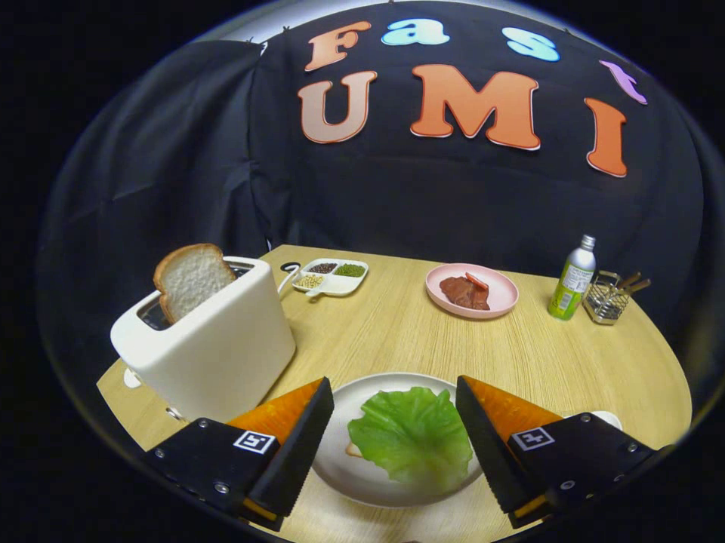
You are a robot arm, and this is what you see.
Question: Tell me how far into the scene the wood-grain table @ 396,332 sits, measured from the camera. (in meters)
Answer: 0.411

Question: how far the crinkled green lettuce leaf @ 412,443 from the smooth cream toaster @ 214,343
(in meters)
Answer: 0.225

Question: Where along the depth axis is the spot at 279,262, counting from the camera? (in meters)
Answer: 0.711

